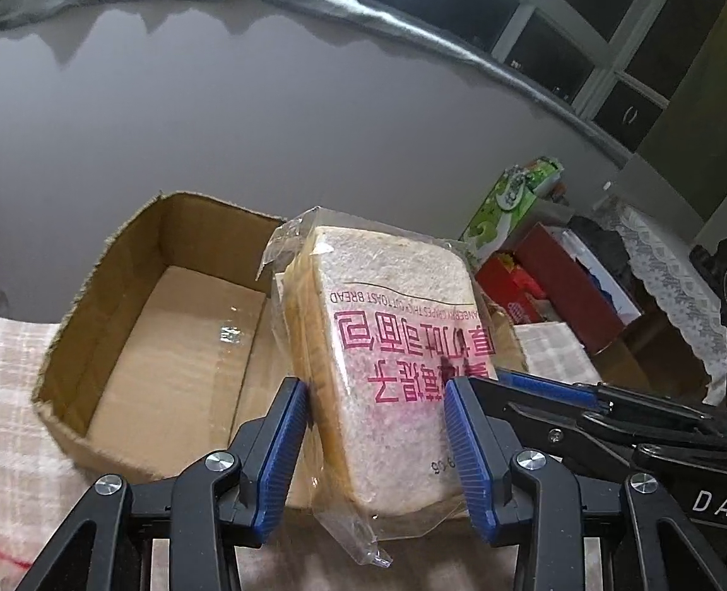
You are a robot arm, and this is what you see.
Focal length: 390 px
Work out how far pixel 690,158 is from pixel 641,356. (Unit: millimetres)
That's roughly 780 mm.

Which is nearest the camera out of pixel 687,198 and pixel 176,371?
That's pixel 176,371.

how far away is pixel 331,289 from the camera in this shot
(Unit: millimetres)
About 124 mm.

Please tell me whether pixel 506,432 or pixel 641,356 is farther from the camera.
Pixel 641,356 is deeper.

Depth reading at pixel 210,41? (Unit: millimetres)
That's 419 mm.

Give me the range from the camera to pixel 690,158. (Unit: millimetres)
That's 966 mm.

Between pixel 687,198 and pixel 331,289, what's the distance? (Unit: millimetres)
My estimate is 1785 mm.

